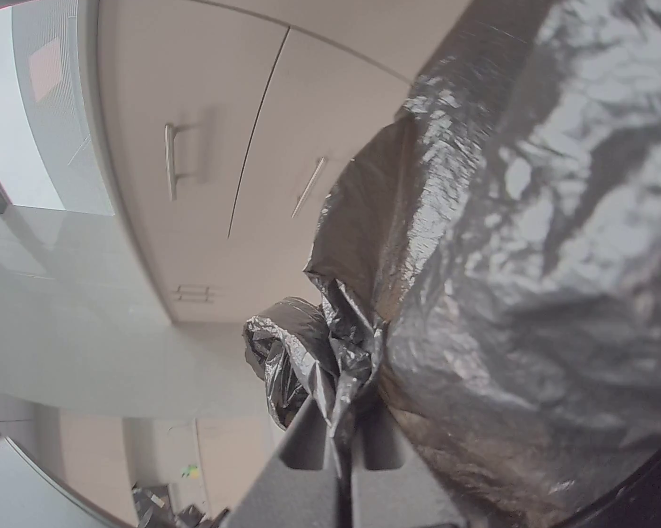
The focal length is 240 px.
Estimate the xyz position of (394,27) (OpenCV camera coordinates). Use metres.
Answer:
(0.071, -0.268, 0.199)

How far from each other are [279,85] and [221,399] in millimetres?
1222

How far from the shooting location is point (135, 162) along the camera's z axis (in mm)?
308

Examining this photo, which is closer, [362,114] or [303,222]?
[362,114]

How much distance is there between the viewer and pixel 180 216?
17.70 inches

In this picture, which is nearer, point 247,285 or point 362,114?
point 362,114

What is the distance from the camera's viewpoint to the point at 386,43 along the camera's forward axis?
21.8 cm

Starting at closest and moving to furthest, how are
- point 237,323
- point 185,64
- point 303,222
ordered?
point 185,64 < point 303,222 < point 237,323

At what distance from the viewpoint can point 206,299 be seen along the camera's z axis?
893mm

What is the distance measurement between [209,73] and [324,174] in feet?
0.796

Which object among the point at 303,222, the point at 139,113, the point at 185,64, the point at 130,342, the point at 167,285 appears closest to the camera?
the point at 185,64

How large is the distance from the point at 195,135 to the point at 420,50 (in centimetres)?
32.2

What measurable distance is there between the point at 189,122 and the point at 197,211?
20.2cm

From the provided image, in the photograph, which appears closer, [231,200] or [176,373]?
[231,200]

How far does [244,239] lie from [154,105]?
0.359 meters

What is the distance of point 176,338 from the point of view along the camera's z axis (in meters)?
1.035

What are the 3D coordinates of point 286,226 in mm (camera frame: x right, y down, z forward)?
(-100, -84, 542)

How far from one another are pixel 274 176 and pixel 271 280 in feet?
1.548

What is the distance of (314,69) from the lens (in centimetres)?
24.3

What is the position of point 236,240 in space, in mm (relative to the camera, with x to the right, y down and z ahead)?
(-226, -55, 567)

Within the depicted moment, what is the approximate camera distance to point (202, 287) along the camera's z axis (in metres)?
0.783

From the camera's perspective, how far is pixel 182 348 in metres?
1.028

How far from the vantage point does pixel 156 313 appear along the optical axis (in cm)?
103.0
